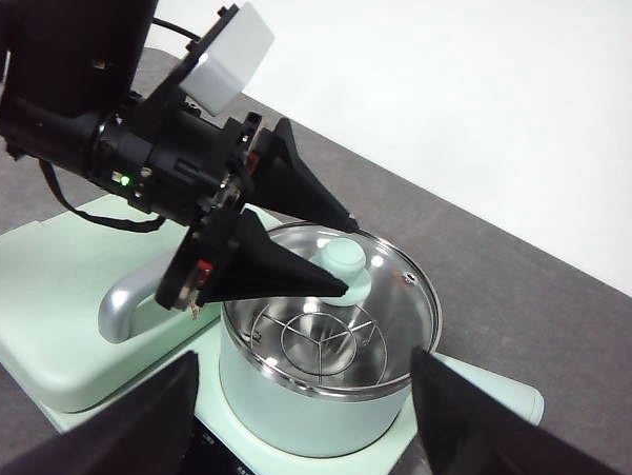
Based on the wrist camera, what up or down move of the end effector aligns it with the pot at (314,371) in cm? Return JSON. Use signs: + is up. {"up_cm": -14.5}
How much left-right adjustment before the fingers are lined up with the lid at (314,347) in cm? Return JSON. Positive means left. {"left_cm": -0.9}
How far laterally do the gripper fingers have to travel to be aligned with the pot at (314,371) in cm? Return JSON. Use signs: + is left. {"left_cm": -0.8}
